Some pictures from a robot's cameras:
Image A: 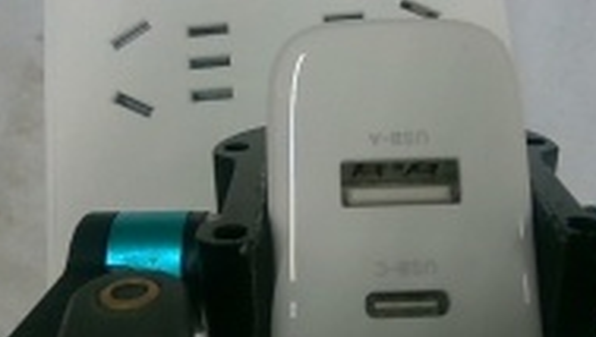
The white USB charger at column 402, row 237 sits 3.4 in from the camera.
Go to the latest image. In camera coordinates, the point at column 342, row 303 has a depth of 3.3 in.
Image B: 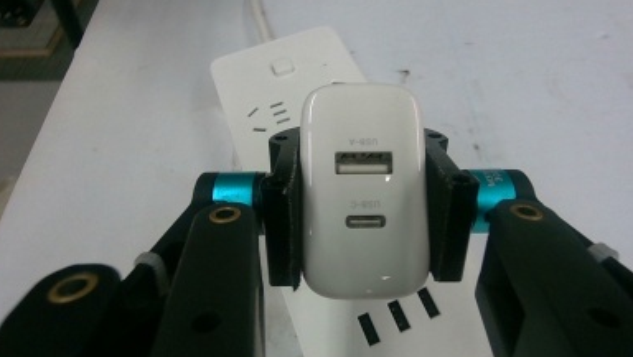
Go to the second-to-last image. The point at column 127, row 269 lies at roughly 3.5 in from the camera.
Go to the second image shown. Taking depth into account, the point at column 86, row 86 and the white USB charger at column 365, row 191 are 10.6 in apart.
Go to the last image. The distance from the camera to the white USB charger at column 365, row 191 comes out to 3.8 in.
